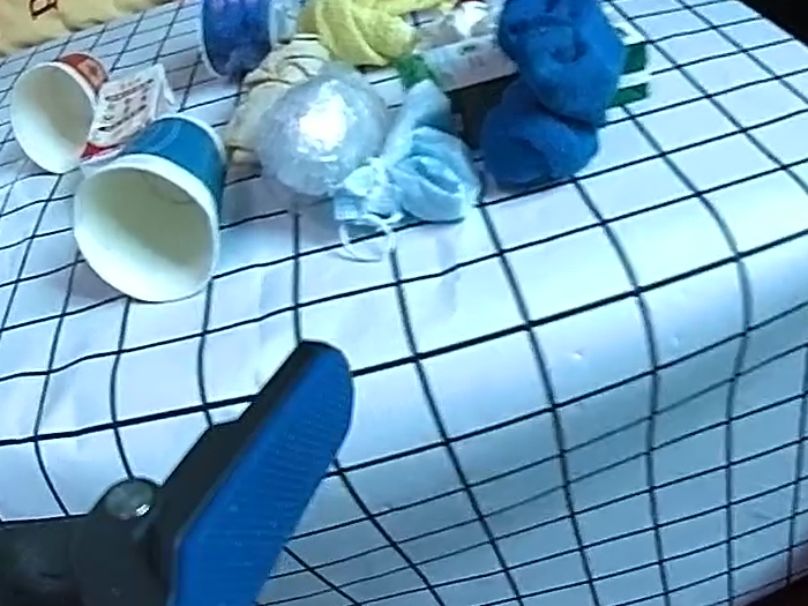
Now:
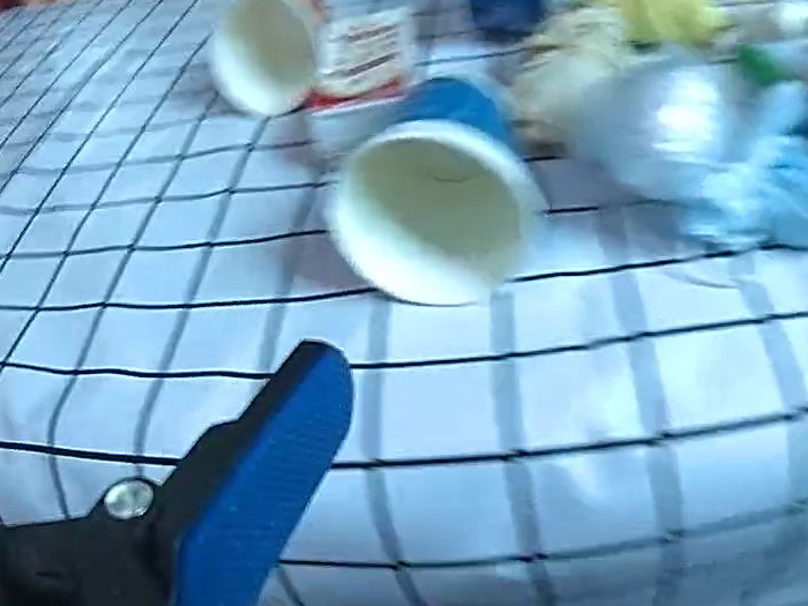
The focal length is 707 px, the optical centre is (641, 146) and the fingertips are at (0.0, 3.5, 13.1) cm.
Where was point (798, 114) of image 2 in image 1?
[425, 109]
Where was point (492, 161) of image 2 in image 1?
[178, 180]
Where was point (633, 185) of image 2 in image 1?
[291, 186]
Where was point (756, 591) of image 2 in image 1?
[500, 539]
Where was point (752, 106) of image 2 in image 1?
[400, 107]
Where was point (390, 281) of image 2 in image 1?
[129, 287]
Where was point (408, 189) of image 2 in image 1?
[145, 215]
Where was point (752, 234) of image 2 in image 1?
[389, 215]
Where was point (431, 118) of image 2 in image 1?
[134, 152]
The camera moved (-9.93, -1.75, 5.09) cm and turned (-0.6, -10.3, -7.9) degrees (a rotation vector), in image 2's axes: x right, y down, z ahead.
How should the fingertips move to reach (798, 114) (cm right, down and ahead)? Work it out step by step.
Match in image 1: (425, 109)
Lens distortion: small
With the camera's turn undone = (425, 109) rotated by (0.6, 10.3, 7.9) degrees = (565, 83)
Disparity in x = 565 - 798 = -233 px
Pixels from centre = 565 - 641 = -76 px
Depth = (focal length * move right - pixels from centre * move ahead) / disparity = (707 * (-9.93) - (-76) * 5.09) / (-233) = (-7020.51 - (-386.84)) / (-233) = -6633.67 / (-233) = 28.5 cm
Right of the camera = (x - centre x) * depth / focal length = (798 - 641) * 28.5 / 707 = 6.3 cm
Down from the camera = (y - centre y) * depth / focal length = (114 - 146) * 28.5 / 707 = -1.3 cm
Offset = (right, down, depth) - fingertips = (6.3, -1.3, 28.5) - (0.0, 3.5, 13.1) = (6.3, -4.8, 15.4) cm
Would the fingertips close on that exact spot? no
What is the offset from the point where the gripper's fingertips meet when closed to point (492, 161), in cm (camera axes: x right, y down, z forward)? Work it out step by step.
Match in image 1: (178, 180)
Lens distortion: too large to triangulate
Depth ~ 22.9 cm
Right of the camera = (x - centre x) * depth / focal length = (492 - 641) * 22.9 / 707 = -4.8 cm
Down from the camera = (y - centre y) * depth / focal length = (161 - 146) * 22.9 / 707 = 0.5 cm
Offset = (right, down, depth) - fingertips = (-4.8, 0.5, 22.9) - (0.0, 3.5, 13.1) = (-4.8, -3.0, 9.8) cm
Would the fingertips close on that exact spot? no
